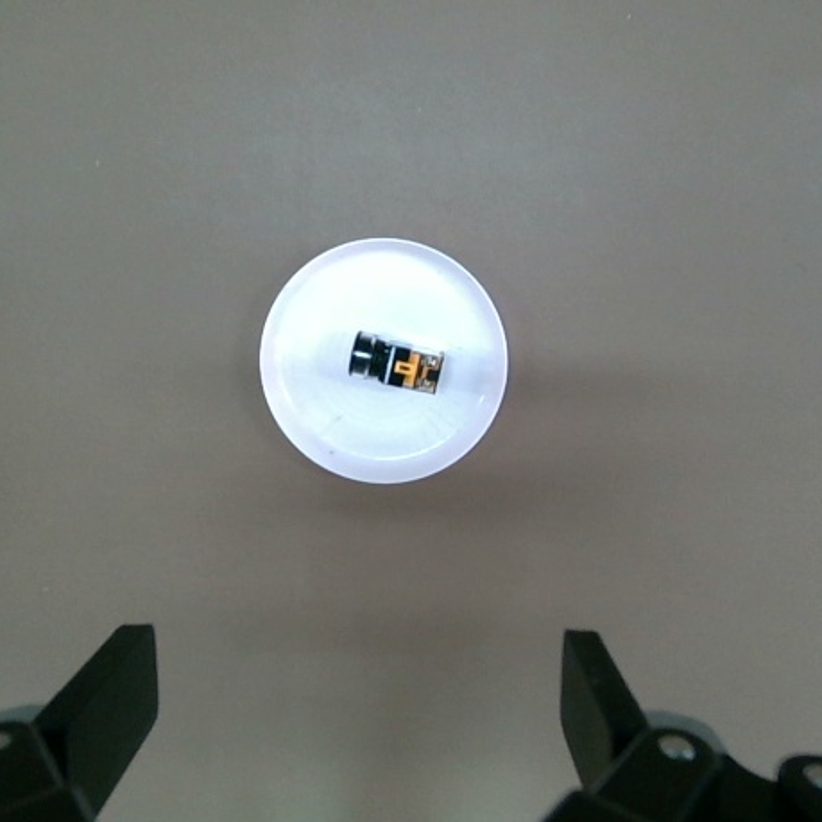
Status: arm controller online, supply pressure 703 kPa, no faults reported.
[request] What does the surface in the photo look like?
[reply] It is a plain, greyish-brown surface.
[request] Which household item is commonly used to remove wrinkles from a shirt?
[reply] A clothes iron
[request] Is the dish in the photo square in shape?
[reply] No, the dish is round.
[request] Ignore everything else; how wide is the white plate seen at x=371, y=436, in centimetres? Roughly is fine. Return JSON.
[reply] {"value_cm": 19}
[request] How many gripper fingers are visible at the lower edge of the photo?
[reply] Two gripper fingers are visible.
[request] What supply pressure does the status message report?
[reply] 703 kPa
